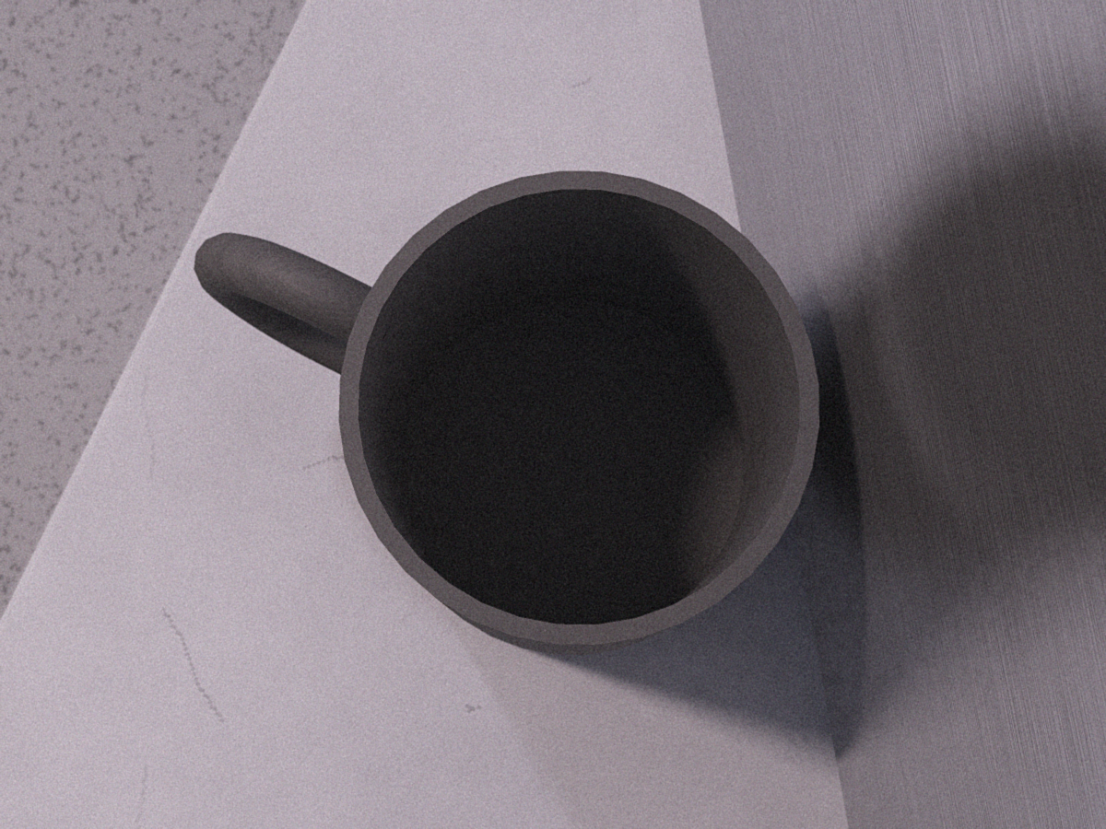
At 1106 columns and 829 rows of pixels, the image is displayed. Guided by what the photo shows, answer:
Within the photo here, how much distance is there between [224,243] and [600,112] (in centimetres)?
10.4

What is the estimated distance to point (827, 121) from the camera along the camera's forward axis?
0.845 feet

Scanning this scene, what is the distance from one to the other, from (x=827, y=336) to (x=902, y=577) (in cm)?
4.7

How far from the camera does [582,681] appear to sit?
34.5cm

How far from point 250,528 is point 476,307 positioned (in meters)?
0.065

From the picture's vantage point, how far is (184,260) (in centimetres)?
35.8

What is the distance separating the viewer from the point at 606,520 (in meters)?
0.346

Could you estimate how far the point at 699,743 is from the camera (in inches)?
13.50

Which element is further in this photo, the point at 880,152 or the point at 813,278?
the point at 813,278

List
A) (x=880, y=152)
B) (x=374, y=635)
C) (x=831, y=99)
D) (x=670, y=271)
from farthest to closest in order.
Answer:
(x=374, y=635)
(x=670, y=271)
(x=831, y=99)
(x=880, y=152)

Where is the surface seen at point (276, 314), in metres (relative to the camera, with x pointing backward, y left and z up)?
(-0.322, 0.051, 0.018)

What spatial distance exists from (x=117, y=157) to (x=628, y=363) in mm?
705

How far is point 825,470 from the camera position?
0.305 m

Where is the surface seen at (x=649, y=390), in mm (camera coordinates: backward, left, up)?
(-350, -19, 5)

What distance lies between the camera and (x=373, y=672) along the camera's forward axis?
13.58 inches

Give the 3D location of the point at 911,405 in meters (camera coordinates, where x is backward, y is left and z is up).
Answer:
(-0.232, -0.048, 0.001)

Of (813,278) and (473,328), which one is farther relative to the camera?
(473,328)

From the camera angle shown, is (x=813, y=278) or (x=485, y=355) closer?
(x=813, y=278)

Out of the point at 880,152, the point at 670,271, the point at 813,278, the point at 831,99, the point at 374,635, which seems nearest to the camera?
the point at 880,152

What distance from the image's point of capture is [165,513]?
13.77 inches

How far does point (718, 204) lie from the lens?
0.360 m

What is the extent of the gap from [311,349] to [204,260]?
1.61 inches

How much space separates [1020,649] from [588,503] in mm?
155
